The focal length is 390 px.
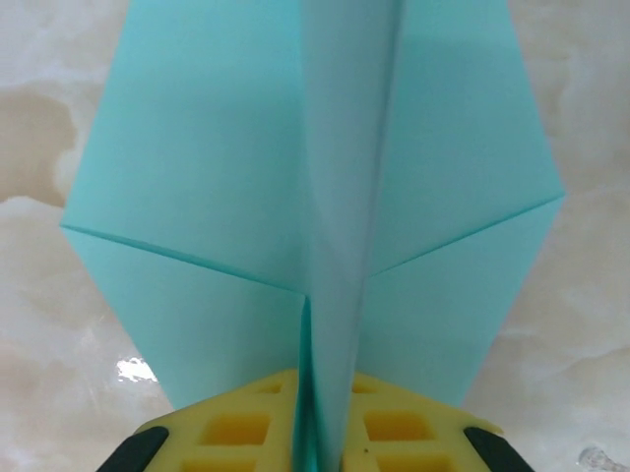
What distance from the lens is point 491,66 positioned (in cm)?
8.0

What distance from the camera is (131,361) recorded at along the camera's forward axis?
9.2 cm

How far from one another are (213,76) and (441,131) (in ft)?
0.16

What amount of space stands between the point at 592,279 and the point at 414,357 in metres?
0.04

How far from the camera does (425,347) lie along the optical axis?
0.09 metres

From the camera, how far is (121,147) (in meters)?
0.08

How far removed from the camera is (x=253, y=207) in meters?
0.08

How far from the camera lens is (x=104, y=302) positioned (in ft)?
0.29

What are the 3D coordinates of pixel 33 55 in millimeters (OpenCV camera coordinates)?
(-59, -39, 81)

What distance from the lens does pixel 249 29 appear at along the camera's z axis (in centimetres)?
7.6

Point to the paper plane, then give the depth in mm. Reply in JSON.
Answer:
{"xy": [246, 177], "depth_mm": 82}

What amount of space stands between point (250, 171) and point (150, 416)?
0.07 m

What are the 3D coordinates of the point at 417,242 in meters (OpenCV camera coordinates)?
(0.023, 0.000, 0.086)

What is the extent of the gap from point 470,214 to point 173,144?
65mm

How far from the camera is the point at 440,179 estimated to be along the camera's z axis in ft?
0.27
